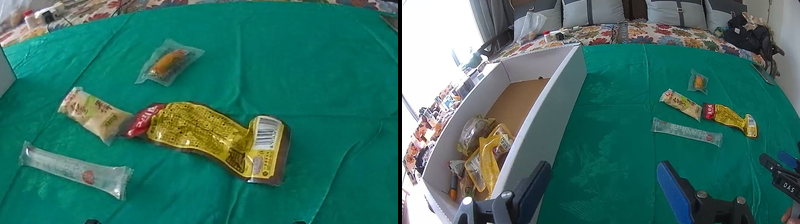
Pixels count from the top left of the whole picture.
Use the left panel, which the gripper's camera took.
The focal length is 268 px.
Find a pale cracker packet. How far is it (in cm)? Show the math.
Position in the image: (95, 114)
Endpoints: (84, 129), (103, 101)
Apparent span = √((103 - 84)² + (129 - 101)²) = 34 px
Physical span ≈ 3.7 cm
Distance from the camera = focal length · physical span / apparent span = 268 · 3.7 / 34 = 29.2 cm
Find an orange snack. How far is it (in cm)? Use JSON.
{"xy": [171, 62], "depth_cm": 32.8}
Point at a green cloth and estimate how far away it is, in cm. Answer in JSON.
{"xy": [349, 90], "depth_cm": 27.2}
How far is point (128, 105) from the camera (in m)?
0.303
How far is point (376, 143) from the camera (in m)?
0.215
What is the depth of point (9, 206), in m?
0.225
